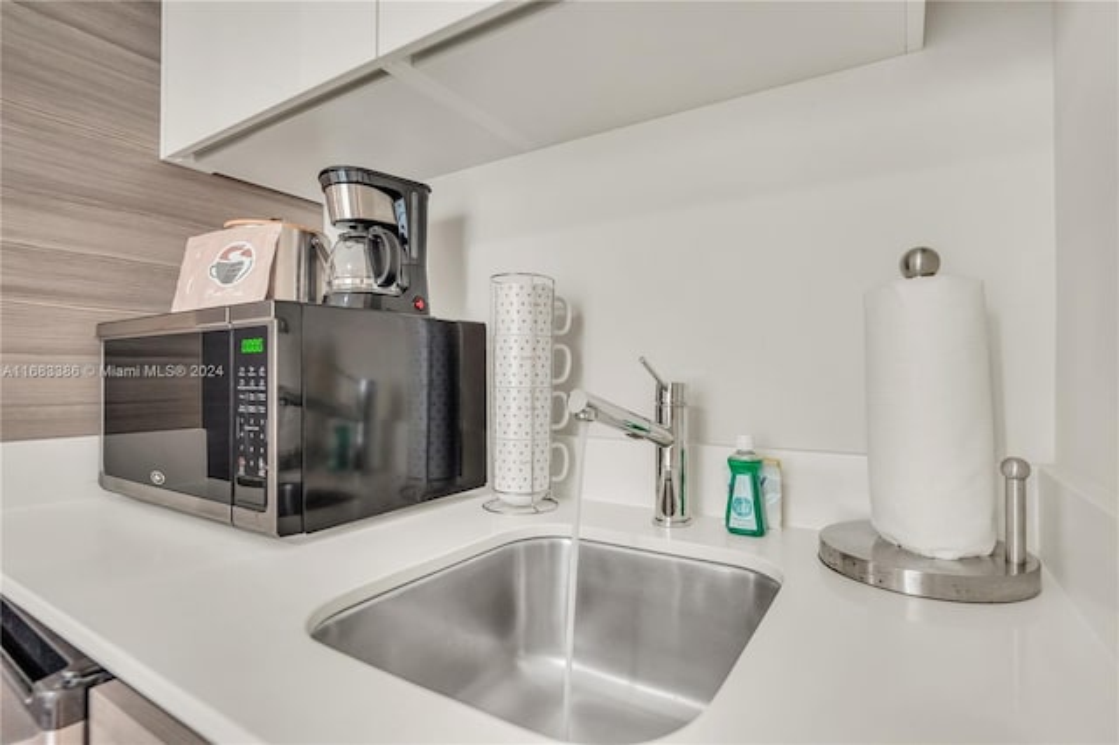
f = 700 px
Operator: Next: overall length of the paper towel roll. Give it in mm.
Robot: 265 mm.
Operator: Next: overall length of the green dish soap bottle. Give it in mm.
Robot: 119 mm.
Operator: Next: overall length of the stacked white mug. Give it in mm.
Robot: 330 mm.
Operator: Can the hand, opened 50 mm, get around the paper towel roll? Answer yes or no.
Robot: No.
Operator: Does the stacked white mug fit in 50 mm of space side to side? Answer yes or no.
Robot: No.
